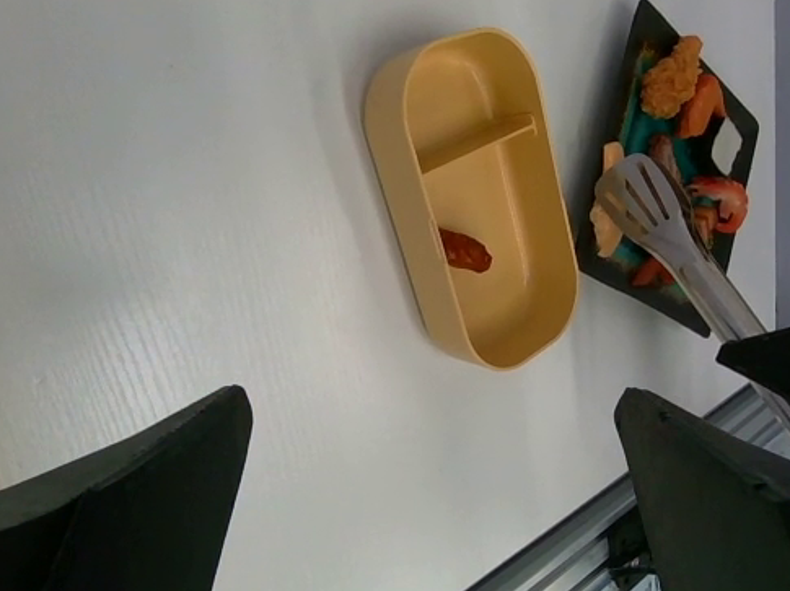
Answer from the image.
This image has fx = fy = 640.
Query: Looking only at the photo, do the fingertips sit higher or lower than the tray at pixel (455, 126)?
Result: lower
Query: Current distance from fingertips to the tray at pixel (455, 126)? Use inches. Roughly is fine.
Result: about 10 in
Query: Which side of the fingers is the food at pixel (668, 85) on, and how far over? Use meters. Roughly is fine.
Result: 0.16 m to the right
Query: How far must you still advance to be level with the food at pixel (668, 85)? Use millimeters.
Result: about 347 mm
